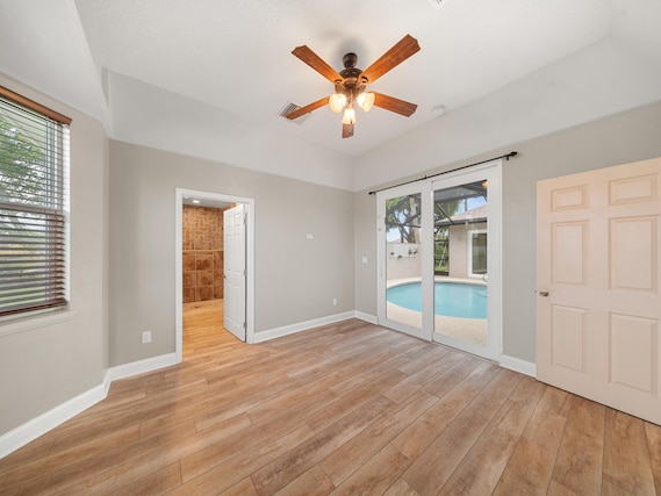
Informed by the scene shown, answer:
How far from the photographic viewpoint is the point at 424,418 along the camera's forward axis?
6.38 feet

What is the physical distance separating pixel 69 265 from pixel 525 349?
4.46 meters

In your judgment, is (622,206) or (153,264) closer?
(622,206)

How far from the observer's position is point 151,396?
2.18 m

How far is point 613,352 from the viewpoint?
2098 mm

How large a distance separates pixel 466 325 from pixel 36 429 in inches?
181

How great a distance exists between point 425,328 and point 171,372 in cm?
333

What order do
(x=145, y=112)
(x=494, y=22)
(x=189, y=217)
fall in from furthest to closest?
(x=189, y=217), (x=145, y=112), (x=494, y=22)

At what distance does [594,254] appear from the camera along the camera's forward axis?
218 cm

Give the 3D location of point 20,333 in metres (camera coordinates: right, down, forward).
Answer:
(-2.19, 0.61, 1.61)

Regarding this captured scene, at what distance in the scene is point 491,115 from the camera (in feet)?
9.05

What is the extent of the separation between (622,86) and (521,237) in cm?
144

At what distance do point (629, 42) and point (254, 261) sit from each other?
4.19 meters

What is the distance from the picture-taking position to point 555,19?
1857mm

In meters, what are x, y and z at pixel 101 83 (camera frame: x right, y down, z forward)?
(-2.02, -1.45, 2.03)

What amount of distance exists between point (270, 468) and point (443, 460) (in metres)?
1.10

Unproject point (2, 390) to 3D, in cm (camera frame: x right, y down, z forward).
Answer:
(-218, 95, 152)

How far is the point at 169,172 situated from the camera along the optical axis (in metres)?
2.79

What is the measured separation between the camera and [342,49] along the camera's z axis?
2048 millimetres

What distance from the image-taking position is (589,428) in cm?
186

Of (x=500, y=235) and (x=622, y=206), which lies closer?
(x=622, y=206)

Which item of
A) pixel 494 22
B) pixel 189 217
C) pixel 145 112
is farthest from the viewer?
pixel 189 217

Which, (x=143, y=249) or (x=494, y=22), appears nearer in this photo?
(x=494, y=22)
